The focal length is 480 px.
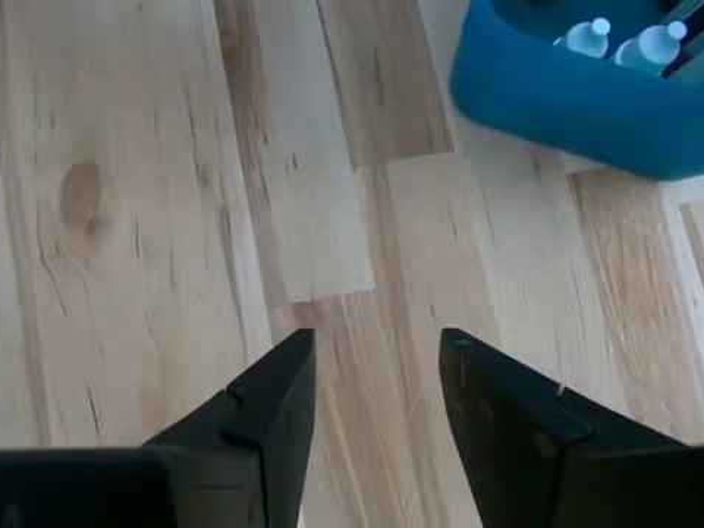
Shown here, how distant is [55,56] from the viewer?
195 millimetres

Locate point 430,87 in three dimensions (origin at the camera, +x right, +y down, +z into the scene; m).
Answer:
(0.033, -0.075, 0.203)

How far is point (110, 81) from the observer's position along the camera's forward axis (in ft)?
0.64

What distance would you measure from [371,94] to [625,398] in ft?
0.53

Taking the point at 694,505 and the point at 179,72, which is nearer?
the point at 694,505

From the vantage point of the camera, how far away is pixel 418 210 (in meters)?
0.20

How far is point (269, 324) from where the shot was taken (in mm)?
186

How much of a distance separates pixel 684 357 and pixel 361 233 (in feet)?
0.46

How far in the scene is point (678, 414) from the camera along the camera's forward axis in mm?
190

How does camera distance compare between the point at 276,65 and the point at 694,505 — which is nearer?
the point at 694,505

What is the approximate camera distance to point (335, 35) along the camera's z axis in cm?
20.4

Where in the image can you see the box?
(594, 101)

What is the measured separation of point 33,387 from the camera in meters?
0.18

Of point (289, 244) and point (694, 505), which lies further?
point (289, 244)

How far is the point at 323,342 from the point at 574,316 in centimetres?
10.1

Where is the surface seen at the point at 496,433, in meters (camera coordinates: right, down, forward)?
(0.023, 0.027, 0.077)

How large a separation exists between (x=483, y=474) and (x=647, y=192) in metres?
0.17

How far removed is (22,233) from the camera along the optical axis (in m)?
0.18
